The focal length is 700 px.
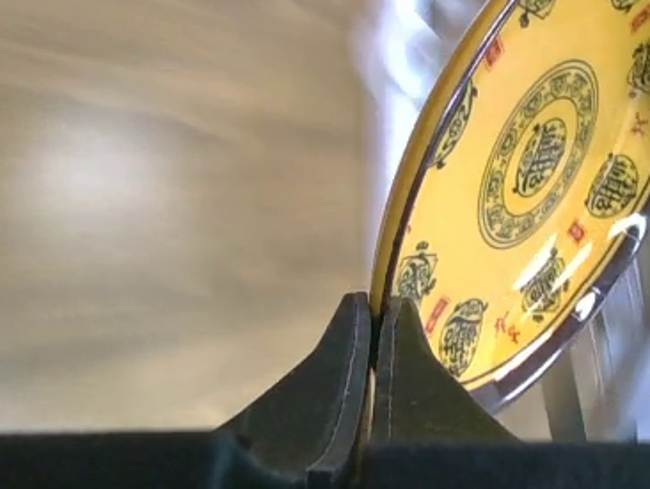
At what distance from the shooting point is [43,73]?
284mm

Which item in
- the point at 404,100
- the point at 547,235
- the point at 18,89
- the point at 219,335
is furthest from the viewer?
the point at 404,100

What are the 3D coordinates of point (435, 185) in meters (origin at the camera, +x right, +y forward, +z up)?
(0.025, 0.156, 0.013)

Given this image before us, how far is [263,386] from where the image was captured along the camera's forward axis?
0.371 metres

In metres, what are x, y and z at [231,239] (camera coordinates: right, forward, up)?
(-0.046, 0.357, 0.003)

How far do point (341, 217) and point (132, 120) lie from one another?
0.150 metres

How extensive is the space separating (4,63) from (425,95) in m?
0.254

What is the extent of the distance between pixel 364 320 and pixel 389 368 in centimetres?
2.5

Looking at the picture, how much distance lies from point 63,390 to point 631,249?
22.3cm

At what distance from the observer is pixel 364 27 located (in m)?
0.435

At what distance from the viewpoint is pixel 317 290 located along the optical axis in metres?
0.405

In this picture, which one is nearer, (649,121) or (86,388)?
(649,121)

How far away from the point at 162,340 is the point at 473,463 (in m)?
0.304

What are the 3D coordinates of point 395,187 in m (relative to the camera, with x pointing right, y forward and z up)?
(0.013, 0.129, 0.011)

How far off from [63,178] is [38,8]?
67mm

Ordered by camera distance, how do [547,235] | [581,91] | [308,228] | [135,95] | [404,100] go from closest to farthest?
[581,91]
[547,235]
[135,95]
[308,228]
[404,100]

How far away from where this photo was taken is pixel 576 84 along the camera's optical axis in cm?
18.0

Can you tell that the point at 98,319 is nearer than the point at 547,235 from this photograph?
No

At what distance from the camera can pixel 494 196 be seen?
0.181 m

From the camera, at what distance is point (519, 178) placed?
0.186 m

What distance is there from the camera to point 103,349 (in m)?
0.302

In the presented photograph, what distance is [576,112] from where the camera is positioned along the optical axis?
0.616 feet

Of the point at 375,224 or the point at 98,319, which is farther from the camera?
the point at 375,224
